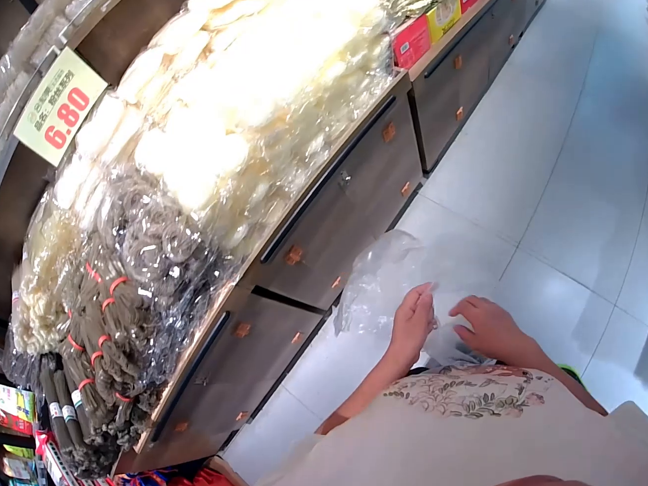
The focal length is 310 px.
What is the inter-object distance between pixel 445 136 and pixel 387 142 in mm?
511

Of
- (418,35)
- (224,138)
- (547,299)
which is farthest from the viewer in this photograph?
(547,299)

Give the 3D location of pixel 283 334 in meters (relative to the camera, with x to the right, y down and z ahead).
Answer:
(-0.161, 0.348, 1.125)

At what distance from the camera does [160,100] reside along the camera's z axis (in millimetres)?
707

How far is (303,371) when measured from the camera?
1330 millimetres

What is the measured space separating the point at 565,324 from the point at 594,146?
104.8 cm

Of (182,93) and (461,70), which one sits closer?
(182,93)

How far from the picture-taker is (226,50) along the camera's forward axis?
748mm

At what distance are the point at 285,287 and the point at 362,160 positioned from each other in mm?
470

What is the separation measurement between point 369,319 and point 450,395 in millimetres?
277

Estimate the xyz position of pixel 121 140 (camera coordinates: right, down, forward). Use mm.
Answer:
(-589, -265, 690)

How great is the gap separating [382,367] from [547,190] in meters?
1.364

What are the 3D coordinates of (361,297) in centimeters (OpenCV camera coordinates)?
(6.7, 10.0, 55.8)

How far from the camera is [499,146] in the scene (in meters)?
1.334

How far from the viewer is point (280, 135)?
0.649m

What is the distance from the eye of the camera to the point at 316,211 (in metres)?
0.881

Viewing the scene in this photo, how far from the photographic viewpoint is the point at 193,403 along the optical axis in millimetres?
878

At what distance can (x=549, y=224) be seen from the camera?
1.155 meters

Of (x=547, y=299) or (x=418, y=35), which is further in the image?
(x=547, y=299)

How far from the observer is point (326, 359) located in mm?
1264

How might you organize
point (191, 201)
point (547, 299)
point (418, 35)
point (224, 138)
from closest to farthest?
point (191, 201) → point (224, 138) → point (418, 35) → point (547, 299)

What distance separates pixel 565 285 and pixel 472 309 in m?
1.077

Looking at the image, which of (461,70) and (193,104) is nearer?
(193,104)
